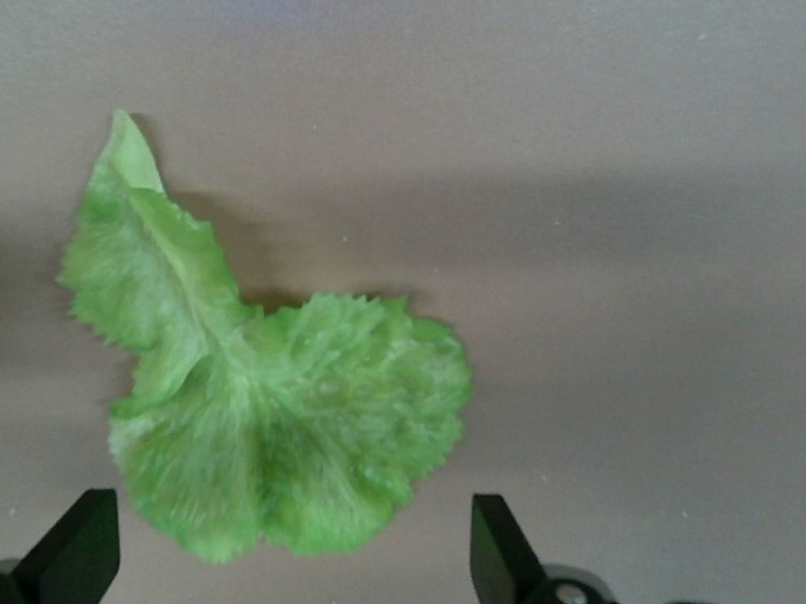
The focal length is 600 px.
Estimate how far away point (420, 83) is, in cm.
18.8
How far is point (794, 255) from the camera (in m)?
0.212
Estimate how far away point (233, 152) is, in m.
0.191
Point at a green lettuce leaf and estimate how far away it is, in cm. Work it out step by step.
Position in the image: (284, 426)
Edge pixels: (62, 269), (409, 499)
Size in the image = √((409 - 62)² + (499 - 269)²) = 416 px
Real size ≈ 14.7 cm
Depth = focal length · real size / size in the image = 600 · 14.7 / 416 = 21.2 cm
